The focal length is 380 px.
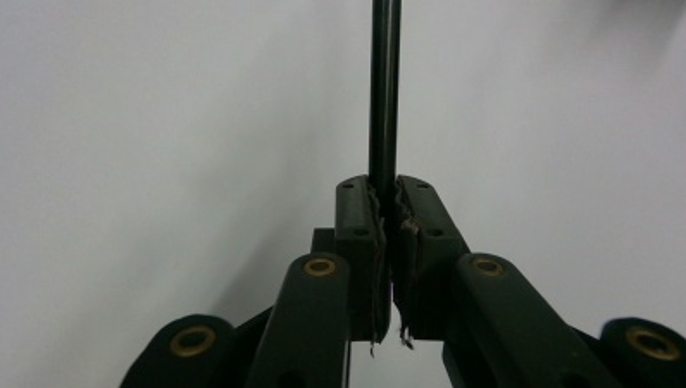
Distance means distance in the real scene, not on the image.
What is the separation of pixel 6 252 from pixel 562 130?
0.28 m

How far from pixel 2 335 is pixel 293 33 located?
201 millimetres

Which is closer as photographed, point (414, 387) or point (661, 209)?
point (414, 387)

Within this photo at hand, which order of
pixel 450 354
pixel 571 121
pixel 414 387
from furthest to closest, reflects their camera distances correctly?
pixel 571 121 > pixel 414 387 > pixel 450 354

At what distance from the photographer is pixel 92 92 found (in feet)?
0.66

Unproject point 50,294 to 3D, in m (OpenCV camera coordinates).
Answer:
(-0.130, 0.045, 0.166)

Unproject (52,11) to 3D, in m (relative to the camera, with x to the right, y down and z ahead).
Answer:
(-0.167, -0.105, 0.217)

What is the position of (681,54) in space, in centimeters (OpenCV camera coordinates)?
(20.3, -8.4, 22.2)

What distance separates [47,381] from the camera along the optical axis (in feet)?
0.51

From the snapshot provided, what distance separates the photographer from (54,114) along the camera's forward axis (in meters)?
0.20

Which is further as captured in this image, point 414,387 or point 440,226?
point 414,387

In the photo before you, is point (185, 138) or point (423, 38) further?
point (423, 38)

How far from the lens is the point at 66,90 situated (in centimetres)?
20.0

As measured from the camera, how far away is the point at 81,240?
0.17 meters

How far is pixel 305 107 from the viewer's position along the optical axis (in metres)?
0.20

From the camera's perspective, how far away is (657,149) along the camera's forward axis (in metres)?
0.20

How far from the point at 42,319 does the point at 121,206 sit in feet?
0.19

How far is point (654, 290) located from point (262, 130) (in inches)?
8.16

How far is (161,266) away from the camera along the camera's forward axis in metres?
0.17

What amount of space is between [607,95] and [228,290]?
22.9 centimetres

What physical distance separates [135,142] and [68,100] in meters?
0.05

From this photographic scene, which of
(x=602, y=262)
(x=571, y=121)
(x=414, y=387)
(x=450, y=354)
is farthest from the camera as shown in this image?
(x=571, y=121)

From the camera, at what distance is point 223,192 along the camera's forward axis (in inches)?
7.25
